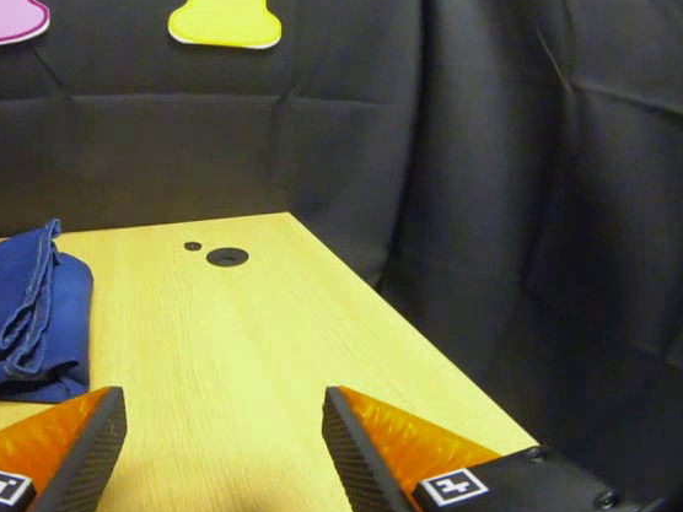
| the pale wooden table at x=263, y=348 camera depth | 330 millimeters. |
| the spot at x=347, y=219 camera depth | 693 millimeters. |
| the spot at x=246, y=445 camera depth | 230 millimeters. |
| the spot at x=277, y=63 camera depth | 480 millimeters. |
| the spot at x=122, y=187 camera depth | 478 millimeters. |
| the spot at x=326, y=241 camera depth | 701 millimeters. |
